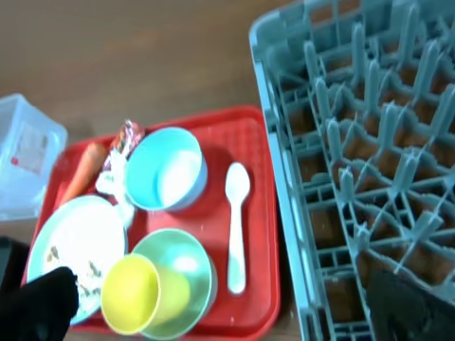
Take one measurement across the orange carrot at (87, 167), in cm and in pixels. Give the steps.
Actual size ≈ 9.8 cm
Endpoints: (73, 197), (100, 144)
Size in the image = √((100 - 73)² + (197 - 144)²) = 59 px
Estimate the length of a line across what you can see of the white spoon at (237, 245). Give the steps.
Actual size ≈ 15.9 cm
Endpoints: (237, 163), (237, 294)
Size in the image = 294 - 163 = 131 px
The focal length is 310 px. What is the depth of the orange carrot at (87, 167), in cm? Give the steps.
Depth = focal length × actual size / size in the image = 310 × 9.8 / 59 = 51.5 cm
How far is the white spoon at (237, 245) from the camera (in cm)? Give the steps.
Depth = focal length × actual size / size in the image = 310 × 15.9 / 131 = 37.6 cm
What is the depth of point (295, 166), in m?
0.350
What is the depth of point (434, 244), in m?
0.288
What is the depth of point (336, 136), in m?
0.306
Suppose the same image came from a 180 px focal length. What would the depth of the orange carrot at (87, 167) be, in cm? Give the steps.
Depth = focal length × actual size / size in the image = 180 × 9.8 / 59 = 29.9 cm
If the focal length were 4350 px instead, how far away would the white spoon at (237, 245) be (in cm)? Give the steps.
Depth = focal length × actual size / size in the image = 4350 × 15.9 / 131 = 528.0 cm
